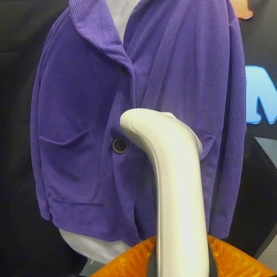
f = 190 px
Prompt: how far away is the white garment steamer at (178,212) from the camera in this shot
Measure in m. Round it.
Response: 0.11m.

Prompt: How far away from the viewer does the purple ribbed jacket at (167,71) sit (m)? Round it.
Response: 0.24m.

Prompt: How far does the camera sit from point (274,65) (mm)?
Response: 635mm.

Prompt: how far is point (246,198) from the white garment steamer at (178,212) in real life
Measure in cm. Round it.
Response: 41cm.

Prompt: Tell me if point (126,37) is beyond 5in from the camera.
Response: Yes.

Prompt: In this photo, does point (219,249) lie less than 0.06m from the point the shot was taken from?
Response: No.

